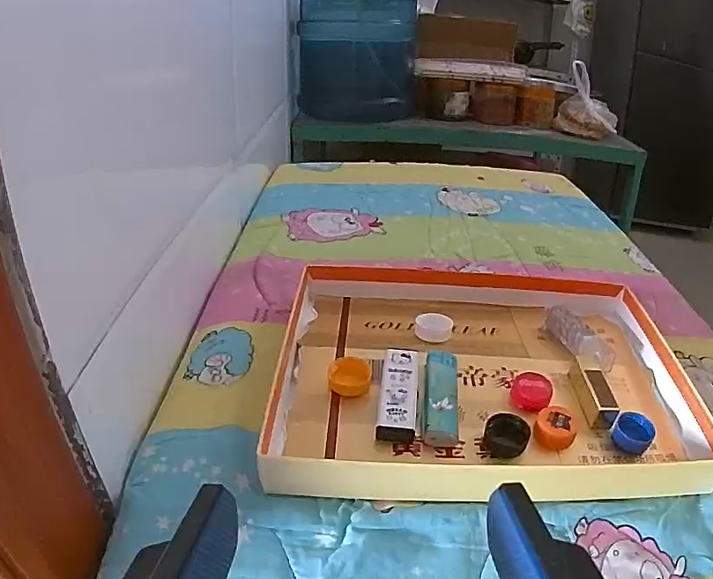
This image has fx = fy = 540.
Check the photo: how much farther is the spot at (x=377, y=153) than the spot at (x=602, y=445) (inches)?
Approximately 37.8 inches
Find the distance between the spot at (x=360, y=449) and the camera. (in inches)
Approximately 13.0 inches
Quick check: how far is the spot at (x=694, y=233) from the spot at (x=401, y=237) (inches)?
Approximately 85.5 inches
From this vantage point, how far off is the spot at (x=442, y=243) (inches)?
Approximately 23.9 inches
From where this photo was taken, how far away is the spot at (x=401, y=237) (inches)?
Approximately 24.5 inches
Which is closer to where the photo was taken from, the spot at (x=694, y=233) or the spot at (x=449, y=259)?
The spot at (x=449, y=259)
